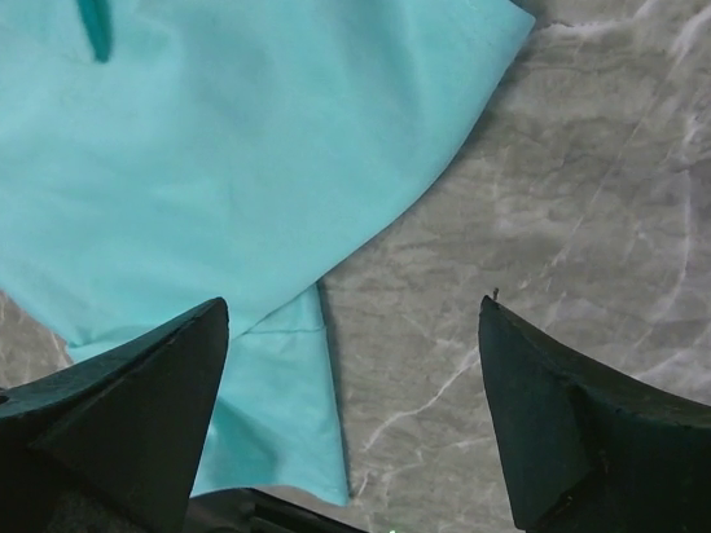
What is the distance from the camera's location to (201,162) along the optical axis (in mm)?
231

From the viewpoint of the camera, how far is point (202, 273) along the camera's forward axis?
27.0 cm

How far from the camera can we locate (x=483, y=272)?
225 millimetres

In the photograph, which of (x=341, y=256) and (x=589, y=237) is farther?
(x=341, y=256)

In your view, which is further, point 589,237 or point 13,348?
point 13,348

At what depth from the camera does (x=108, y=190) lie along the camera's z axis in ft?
0.859

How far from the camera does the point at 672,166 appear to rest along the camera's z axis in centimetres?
17.7

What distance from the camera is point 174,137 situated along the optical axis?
0.751 feet

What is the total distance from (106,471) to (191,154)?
0.172m

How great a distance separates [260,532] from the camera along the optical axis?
38.2cm

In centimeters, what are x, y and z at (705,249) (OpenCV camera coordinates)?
(13.2, -0.7, 18.7)

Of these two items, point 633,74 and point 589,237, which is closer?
point 633,74

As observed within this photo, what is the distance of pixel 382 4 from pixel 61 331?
0.281 meters

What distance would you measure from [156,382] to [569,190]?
0.162 meters

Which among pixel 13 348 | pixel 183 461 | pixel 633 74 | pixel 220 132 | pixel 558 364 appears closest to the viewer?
pixel 558 364

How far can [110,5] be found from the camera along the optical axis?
0.207m

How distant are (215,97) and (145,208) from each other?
0.260ft

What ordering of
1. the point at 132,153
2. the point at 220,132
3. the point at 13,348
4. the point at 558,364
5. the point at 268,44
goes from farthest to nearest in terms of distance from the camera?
the point at 13,348, the point at 132,153, the point at 220,132, the point at 268,44, the point at 558,364

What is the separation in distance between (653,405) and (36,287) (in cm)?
34.6

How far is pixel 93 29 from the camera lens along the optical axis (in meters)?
0.214

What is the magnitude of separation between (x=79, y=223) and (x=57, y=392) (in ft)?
0.755

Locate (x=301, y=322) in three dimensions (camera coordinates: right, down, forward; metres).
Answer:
(-0.028, 0.029, 0.267)

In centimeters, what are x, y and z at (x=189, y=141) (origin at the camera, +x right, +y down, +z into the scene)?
(-7.4, -5.6, 22.8)
